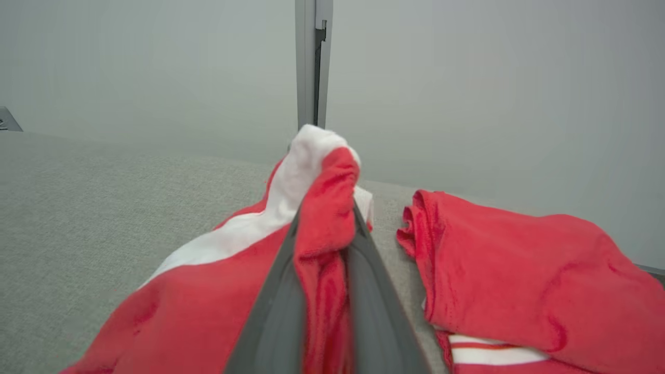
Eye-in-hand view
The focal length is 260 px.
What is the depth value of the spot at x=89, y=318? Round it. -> About 17 cm.
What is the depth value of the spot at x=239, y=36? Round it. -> About 48 cm.
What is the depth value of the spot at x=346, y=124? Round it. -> About 56 cm.
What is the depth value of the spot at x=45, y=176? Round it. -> About 28 cm.
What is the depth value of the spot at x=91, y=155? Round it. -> About 34 cm.
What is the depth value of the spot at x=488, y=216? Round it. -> About 25 cm.
